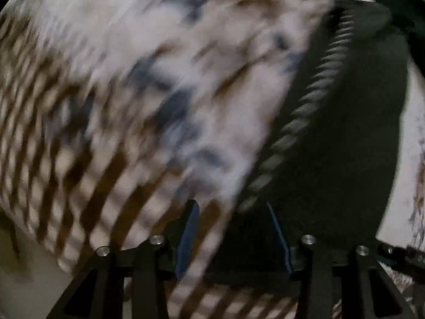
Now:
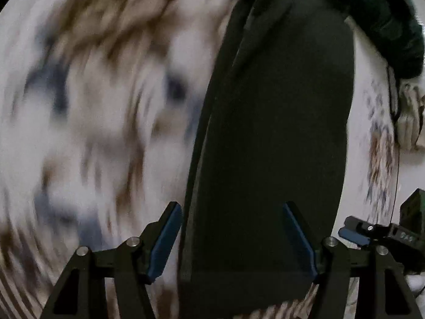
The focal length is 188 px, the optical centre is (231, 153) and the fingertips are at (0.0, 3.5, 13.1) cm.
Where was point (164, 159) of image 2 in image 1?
[264, 76]
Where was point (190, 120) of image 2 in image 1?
[288, 64]
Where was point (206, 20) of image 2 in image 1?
[303, 13]
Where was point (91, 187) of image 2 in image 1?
[199, 69]
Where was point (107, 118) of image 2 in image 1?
[228, 37]
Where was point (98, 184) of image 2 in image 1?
[206, 68]
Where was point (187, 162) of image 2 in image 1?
[281, 87]
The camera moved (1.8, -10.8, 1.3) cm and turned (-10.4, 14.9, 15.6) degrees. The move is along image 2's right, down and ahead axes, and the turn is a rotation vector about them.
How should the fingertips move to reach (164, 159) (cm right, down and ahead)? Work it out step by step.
In image 1: (264, 76)
Lens distortion: small
With the camera's turn undone = (264, 76) rotated by (10.4, -14.9, -15.6) degrees = (187, 32)
Shift in y = 32 - 159 = -127 px
Pixels from centre = 32 - 153 = -121 px
Depth = (focal length · move down - pixels from centre · move ahead) / shift = (188 · (-10.8) - (-121) · 1.3) / (-127) = (-2030.4 - (-157.3)) / (-127) = -1873.1 / (-127) = 14.7 cm
Right of the camera ≈ -5.5 cm
Down from the camera ≈ 0.5 cm
From the fingertips = (right, down, depth) - fingertips = (-5.5, 0.5, 14.7) - (0.0, 3.5, 13.1) = (-5.5, -3.0, 1.6) cm
Would closing now pinch that exact spot? no
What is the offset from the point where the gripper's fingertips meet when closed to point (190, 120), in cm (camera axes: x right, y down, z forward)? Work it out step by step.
In image 1: (288, 64)
Lens distortion: too large to triangulate
Estimated depth ≈ 15.1 cm
Right of the camera ≈ -3.4 cm
Down from the camera ≈ -2.8 cm
From the fingertips = (right, down, depth) - fingertips = (-3.4, -2.8, 15.1) - (0.0, 3.5, 13.1) = (-3.4, -6.3, 2.0) cm
Would closing now pinch that exact spot? no
